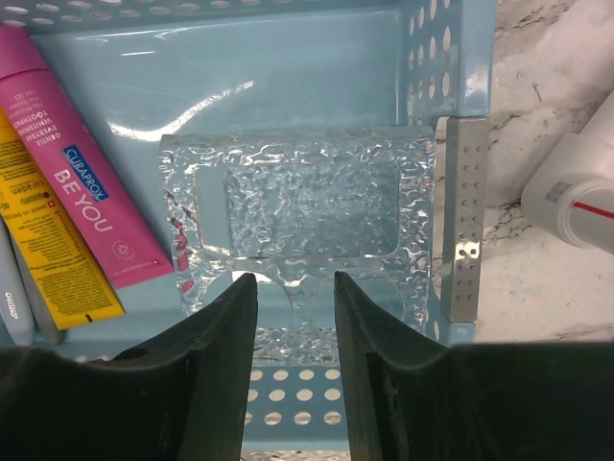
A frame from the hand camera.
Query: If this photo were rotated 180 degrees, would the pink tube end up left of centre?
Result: no
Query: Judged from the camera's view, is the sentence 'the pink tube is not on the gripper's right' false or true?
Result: true
